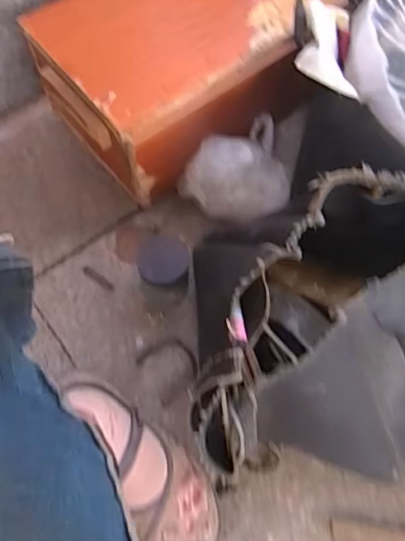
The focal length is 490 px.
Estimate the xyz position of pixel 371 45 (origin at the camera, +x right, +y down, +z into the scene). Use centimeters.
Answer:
(18.5, -24.7, 48.7)

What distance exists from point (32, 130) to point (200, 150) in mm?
292

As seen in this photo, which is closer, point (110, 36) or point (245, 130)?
point (110, 36)

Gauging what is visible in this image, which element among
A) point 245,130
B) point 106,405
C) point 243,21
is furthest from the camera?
point 245,130

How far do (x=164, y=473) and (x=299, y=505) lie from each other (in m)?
0.160

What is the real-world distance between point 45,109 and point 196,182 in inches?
12.13

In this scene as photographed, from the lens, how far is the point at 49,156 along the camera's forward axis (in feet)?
2.444

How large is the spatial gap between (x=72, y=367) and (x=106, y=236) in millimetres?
176

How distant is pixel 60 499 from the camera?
28.3 cm

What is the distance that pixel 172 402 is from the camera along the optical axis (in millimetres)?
629

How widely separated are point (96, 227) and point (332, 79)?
1.276 feet

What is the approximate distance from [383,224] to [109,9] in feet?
1.490

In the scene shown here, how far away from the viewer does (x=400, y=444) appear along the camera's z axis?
1.818 ft

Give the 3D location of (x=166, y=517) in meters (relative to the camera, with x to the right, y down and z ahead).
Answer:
(-0.033, 0.233, 0.548)

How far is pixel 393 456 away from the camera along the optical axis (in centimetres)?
55.7

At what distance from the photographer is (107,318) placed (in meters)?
0.666

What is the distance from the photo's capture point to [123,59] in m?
0.582

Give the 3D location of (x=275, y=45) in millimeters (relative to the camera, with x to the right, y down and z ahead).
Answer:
(97, -302, 604)

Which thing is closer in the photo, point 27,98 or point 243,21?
point 243,21

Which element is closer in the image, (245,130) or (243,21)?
(243,21)

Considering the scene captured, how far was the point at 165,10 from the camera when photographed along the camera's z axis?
622 millimetres

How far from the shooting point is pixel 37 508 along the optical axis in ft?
0.876

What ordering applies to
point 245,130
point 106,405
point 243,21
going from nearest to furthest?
point 106,405
point 243,21
point 245,130
